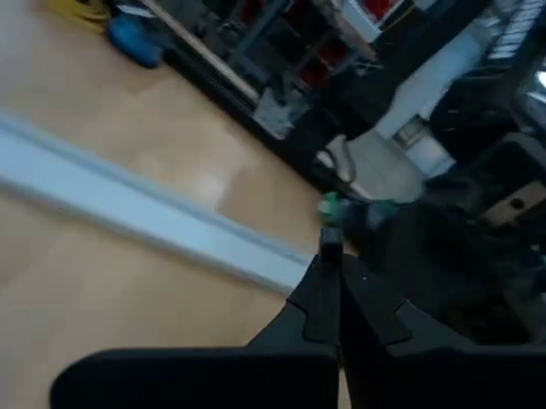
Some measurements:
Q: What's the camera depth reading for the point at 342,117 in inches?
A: About 19.8 inches
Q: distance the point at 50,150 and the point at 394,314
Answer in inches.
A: About 9.7 inches
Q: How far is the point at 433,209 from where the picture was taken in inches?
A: About 7.7 inches
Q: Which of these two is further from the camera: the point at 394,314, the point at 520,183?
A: The point at 520,183
